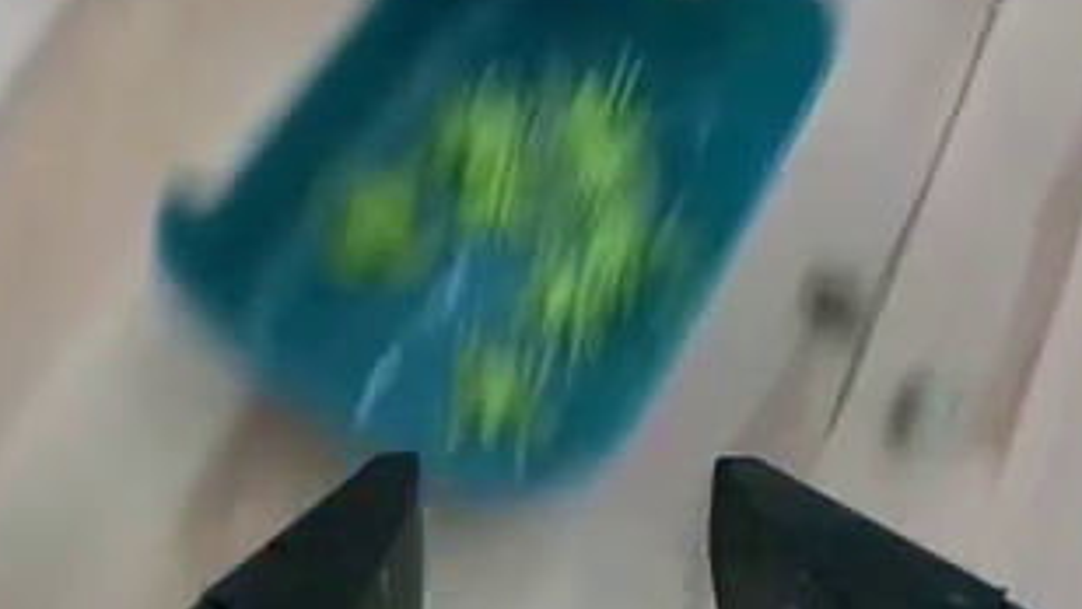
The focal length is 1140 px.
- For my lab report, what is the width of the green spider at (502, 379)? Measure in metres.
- roughly 0.020 m
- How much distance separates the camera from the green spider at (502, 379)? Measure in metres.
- roughly 0.273 m
